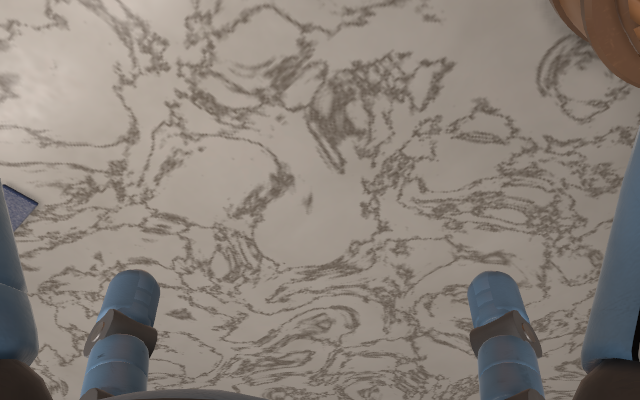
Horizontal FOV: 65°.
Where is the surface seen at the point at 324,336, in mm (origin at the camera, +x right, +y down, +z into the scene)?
(20, 592, 2186)

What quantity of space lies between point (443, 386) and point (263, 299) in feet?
3.56

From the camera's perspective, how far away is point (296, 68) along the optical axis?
135.4cm

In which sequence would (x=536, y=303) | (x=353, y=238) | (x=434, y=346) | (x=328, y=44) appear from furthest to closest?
(x=434, y=346) → (x=536, y=303) → (x=353, y=238) → (x=328, y=44)

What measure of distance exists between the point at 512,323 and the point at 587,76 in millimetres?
1409

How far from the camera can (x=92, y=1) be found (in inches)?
48.54

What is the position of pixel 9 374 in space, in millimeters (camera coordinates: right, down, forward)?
(-33, 19, 54)

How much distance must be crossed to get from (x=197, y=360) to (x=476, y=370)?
1303 mm

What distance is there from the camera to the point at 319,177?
160.2 centimetres

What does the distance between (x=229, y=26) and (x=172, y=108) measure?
0.30 metres

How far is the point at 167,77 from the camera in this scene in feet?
4.49

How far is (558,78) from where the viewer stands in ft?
4.52

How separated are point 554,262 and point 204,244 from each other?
129.1cm

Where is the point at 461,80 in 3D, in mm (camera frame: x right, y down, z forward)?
(387, -327, 1381)

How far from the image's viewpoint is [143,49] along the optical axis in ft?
4.32

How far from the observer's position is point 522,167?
1581 mm

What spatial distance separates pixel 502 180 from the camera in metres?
1.62

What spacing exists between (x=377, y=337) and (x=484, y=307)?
2073 mm

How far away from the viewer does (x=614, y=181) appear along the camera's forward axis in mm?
1622

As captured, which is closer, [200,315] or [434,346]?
[200,315]

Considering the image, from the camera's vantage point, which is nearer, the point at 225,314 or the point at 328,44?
the point at 328,44

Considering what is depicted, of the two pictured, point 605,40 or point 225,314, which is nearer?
point 605,40

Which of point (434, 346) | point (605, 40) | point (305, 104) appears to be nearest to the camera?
point (605, 40)
